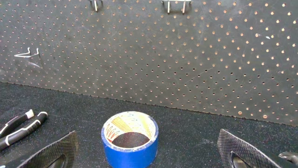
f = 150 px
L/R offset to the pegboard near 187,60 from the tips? 7.7cm to the right.
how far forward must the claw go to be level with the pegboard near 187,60 Close to 23.8cm.
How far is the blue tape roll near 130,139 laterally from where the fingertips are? Estimate: 3.6cm to the left.
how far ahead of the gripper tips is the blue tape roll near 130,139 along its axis About 13.4cm along the axis.
